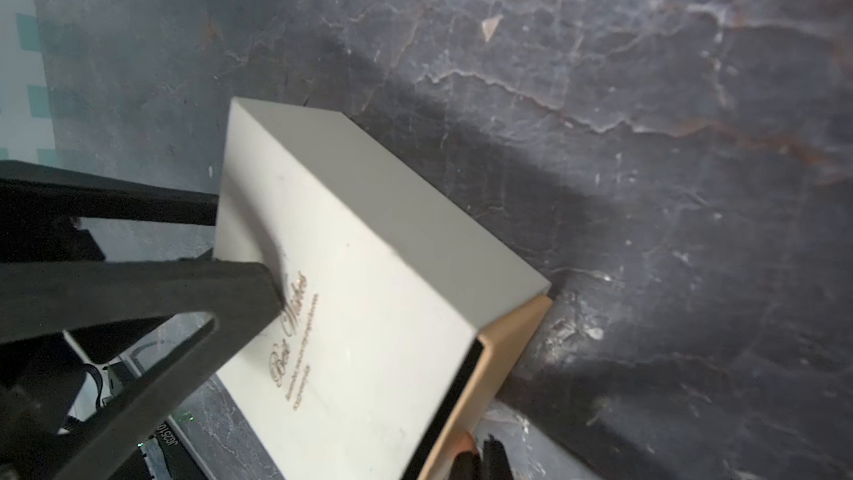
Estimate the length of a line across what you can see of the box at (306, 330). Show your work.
Physical span ~ 9.7 cm
Opposite edges: (241, 411), (426, 182)
Span in pixels = sqrt((426 - 241)**2 + (411 - 182)**2) = 294 px
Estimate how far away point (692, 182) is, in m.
0.079
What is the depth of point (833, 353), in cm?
7.1
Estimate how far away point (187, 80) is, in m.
0.191
